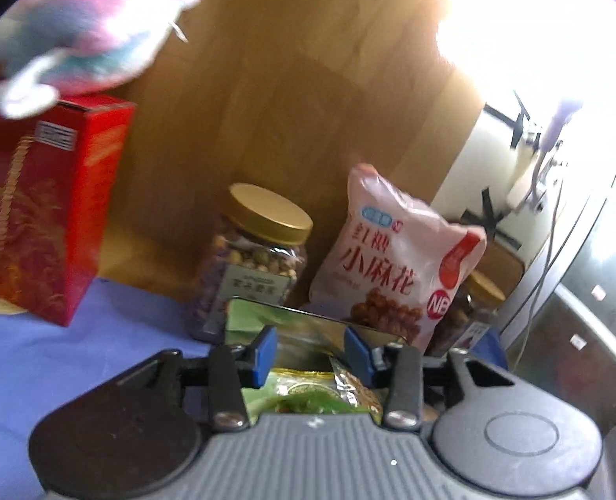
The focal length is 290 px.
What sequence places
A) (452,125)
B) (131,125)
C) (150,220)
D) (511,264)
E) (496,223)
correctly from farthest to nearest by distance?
1. (511,264)
2. (496,223)
3. (452,125)
4. (150,220)
5. (131,125)

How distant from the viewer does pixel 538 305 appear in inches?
20.58

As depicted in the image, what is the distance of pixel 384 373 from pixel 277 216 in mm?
193

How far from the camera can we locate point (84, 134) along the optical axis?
5.47 inches

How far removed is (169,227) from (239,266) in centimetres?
12.3

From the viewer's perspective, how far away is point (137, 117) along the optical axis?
24.6cm

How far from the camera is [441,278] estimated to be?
14.27 inches

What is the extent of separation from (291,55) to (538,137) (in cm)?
40.3

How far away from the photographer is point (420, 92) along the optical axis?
0.303 m

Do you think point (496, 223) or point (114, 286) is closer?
point (114, 286)

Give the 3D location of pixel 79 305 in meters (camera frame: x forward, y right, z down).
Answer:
(0.224, -0.232, 0.053)

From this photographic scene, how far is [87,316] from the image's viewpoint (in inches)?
8.72

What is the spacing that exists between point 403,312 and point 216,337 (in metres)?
0.223

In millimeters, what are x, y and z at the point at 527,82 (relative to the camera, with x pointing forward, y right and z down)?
(322, 363, -288)

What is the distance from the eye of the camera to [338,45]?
0.258 metres

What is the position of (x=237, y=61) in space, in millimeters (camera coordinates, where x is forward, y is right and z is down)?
(248, -73, -194)

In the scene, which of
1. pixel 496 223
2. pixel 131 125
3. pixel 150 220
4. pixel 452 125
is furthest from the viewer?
pixel 496 223

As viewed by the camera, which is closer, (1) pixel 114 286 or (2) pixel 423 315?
(1) pixel 114 286

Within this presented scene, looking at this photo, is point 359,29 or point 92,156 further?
point 359,29

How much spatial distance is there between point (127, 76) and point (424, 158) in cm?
35.2

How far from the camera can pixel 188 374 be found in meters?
0.086

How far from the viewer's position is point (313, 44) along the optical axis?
25.3 cm

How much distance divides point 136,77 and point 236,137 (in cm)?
13.4
